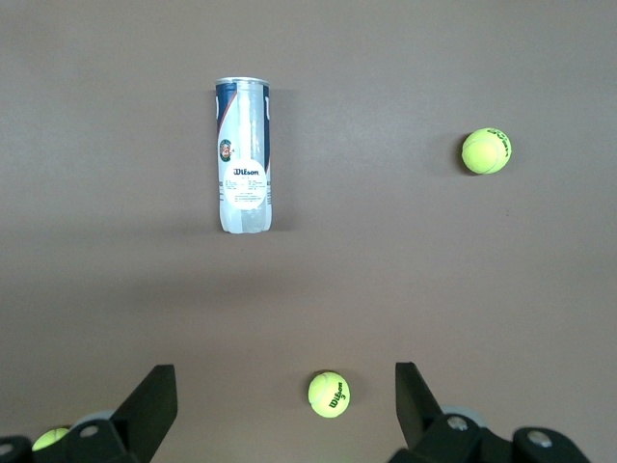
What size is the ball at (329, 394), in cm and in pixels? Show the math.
True size ≈ 6.5 cm
Opposite edges: (308, 394), (349, 394)
Size in the image = 349 − 308 = 41 px
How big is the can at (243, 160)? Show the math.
True size ≈ 20.7 cm
Opposite edges: (242, 77), (245, 232)
Size in the image = √((245 − 242)² + (232 − 77)²) = 155 px
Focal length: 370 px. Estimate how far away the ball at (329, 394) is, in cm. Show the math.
Distance from the camera = focal length × true size / size in the image = 370 × 6.5 / 41 = 58.7 cm
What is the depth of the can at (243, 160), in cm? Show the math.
Distance from the camera = focal length × true size / size in the image = 370 × 20.7 / 155 = 49.4 cm
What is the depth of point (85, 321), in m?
0.611
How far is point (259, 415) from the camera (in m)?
0.649
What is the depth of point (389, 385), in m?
0.645
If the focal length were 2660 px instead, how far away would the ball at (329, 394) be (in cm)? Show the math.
Distance from the camera = focal length × true size / size in the image = 2660 × 6.5 / 41 = 421.7 cm
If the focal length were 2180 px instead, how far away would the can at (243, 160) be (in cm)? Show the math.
Distance from the camera = focal length × true size / size in the image = 2180 × 20.7 / 155 = 291.1 cm
